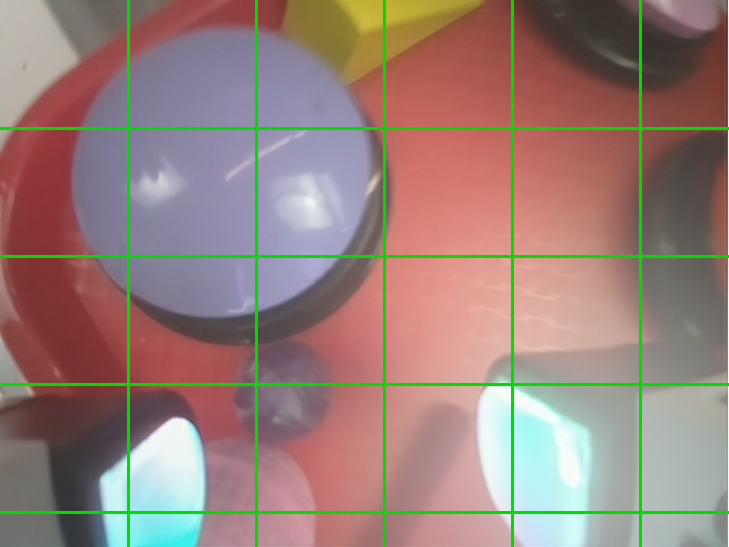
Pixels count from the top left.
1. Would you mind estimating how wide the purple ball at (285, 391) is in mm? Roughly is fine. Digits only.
23
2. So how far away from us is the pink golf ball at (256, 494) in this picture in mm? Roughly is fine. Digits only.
82
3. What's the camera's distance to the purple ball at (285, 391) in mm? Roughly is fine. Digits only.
87
